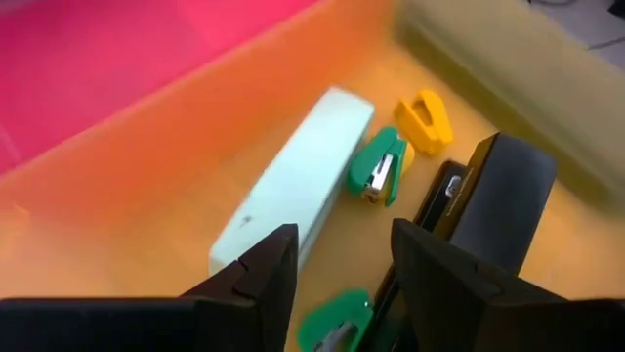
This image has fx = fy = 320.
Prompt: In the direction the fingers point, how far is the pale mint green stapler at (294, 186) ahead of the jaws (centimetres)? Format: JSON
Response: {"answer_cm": 2.3}

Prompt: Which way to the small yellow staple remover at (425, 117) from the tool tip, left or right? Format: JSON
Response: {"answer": "right"}

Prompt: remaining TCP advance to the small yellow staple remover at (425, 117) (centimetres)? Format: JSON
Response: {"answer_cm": 10.8}

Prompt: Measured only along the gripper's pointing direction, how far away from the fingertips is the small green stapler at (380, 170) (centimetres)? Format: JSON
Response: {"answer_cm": 6.0}

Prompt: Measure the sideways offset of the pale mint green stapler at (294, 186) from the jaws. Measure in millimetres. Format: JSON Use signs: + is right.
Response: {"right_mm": -18}

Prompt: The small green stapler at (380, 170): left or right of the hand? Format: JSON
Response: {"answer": "right"}

